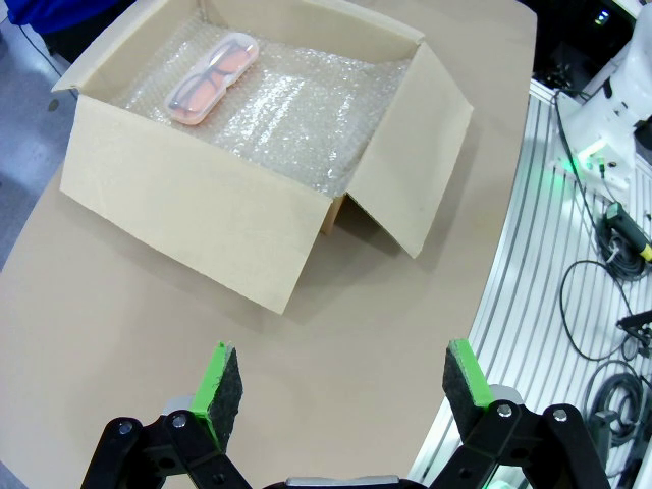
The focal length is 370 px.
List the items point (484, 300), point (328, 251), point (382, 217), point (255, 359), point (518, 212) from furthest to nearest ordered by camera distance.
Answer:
1. point (518, 212)
2. point (484, 300)
3. point (328, 251)
4. point (255, 359)
5. point (382, 217)

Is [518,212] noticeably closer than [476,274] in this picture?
No

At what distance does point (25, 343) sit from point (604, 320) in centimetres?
97.3

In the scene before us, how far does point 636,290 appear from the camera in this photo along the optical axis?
60.9cm

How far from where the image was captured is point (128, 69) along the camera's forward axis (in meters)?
0.418

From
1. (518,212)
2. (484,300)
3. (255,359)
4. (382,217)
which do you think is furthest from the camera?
(518,212)

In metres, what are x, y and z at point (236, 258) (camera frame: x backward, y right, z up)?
(-0.363, -0.089, -0.008)

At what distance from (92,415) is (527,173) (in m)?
0.829

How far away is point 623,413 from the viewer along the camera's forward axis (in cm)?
52.0

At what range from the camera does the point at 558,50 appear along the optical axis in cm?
178.8

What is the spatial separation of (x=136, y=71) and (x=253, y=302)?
1.197ft

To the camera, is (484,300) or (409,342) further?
(484,300)

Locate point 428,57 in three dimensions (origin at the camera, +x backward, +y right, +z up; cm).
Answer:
(-39.9, 12.6, 23.6)

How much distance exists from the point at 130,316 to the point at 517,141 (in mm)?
582

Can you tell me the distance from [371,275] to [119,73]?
0.427 m

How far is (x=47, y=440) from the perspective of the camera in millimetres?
321

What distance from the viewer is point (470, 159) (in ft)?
1.565

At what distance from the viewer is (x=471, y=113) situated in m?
0.455

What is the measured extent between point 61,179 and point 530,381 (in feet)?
2.530

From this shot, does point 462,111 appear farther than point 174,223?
Yes

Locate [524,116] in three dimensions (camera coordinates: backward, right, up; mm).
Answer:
(-511, 321, 216)

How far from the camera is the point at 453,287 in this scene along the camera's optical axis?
0.423 m

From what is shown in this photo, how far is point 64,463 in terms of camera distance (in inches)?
12.46
